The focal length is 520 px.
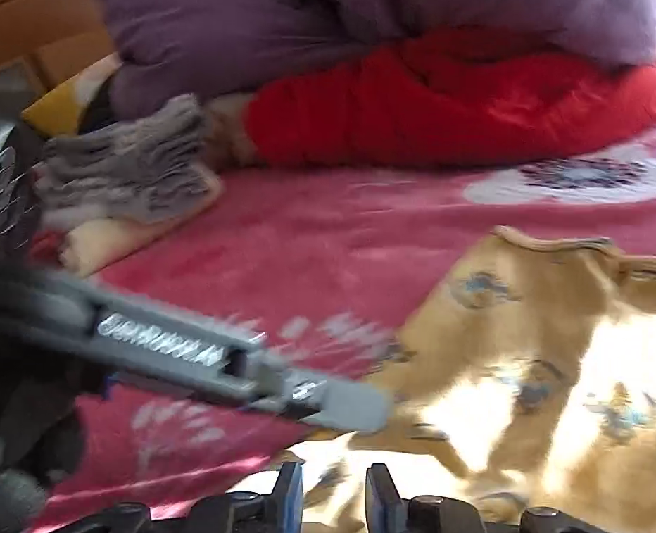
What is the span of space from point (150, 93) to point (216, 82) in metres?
0.111

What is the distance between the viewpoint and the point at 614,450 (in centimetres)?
16.1

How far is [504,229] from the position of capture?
302mm

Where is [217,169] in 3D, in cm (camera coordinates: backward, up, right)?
(-71.2, 13.8, -15.2)

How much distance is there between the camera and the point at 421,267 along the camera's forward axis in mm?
331

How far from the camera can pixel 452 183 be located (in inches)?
18.43

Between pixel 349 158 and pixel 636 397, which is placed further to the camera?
pixel 349 158

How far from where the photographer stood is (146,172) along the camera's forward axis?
0.474 m

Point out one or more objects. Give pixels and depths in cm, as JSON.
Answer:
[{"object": "red quilt", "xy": [465, 101], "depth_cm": 49.5}]

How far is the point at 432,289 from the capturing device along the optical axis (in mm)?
302

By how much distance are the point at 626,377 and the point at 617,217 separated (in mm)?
182

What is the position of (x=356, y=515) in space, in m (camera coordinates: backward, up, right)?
(-0.163, -0.084, 0.010)

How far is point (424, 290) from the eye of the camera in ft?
0.991

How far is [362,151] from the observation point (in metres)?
0.557

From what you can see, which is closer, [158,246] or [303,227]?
[303,227]

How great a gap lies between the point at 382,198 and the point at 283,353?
217mm

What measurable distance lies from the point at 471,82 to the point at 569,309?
1.158 ft

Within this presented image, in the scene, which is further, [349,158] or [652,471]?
[349,158]
